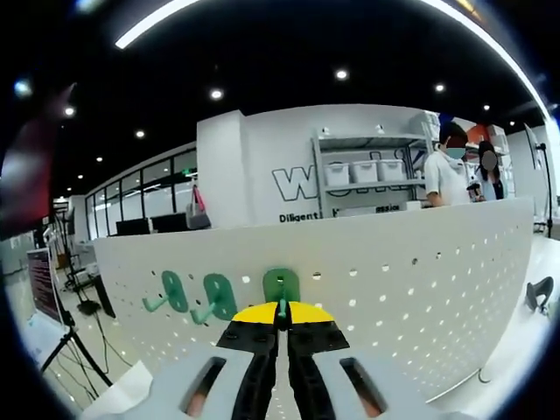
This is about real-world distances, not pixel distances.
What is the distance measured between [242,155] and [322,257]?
2.488m

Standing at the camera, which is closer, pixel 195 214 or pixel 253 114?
pixel 195 214

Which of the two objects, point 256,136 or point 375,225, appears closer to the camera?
point 375,225

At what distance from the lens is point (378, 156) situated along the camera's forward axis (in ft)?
7.700

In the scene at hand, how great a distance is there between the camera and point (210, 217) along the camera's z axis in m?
2.409

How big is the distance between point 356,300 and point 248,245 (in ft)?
0.294

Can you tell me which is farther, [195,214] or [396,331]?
[195,214]

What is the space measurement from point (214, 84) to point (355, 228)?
2996 millimetres

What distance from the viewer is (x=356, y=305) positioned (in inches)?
4.75

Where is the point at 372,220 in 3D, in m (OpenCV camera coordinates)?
(0.060, 0.003, 0.114)

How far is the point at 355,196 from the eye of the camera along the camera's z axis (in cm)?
241.5

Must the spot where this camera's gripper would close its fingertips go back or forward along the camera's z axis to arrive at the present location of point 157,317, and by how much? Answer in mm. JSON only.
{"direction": "forward", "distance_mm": 26}

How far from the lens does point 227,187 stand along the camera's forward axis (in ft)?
7.750

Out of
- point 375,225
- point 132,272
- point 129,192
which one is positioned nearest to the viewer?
point 375,225

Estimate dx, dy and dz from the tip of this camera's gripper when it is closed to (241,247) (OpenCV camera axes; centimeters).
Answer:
(-4.1, -3.3, 0.0)

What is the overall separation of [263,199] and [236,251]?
2505 mm

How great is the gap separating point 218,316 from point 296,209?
2.449m

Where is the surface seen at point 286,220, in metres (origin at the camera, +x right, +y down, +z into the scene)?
(0.049, 0.052, 2.580)

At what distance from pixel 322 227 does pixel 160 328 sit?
219mm

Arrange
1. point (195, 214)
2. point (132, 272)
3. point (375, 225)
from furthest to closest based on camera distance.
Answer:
point (195, 214), point (132, 272), point (375, 225)

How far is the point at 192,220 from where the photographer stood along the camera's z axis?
2.244 meters

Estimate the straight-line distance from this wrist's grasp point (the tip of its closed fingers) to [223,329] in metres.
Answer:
0.082

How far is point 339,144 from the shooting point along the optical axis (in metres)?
2.089

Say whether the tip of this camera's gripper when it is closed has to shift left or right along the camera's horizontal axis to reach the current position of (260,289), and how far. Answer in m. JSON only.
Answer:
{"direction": "left", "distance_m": 0.028}

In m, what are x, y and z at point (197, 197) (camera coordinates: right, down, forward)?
(-1.152, -0.256, 2.292)

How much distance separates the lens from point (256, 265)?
12.8 cm

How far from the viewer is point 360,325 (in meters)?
0.122
